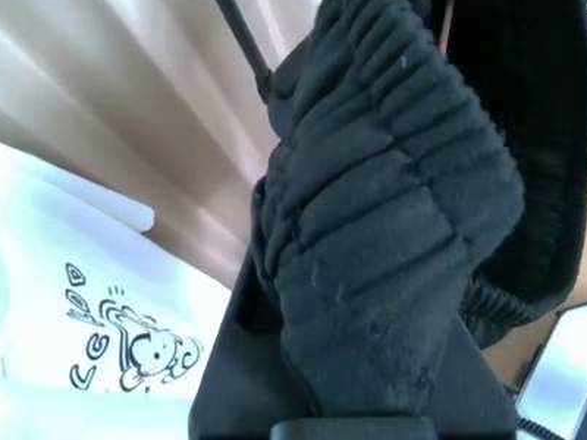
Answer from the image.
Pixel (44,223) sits 54.9 cm from the camera.
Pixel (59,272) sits 53.4 cm from the camera.
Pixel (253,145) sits 111.6 cm from the camera.
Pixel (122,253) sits 69.0 cm from the camera.
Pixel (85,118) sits 71.0 cm from the camera.
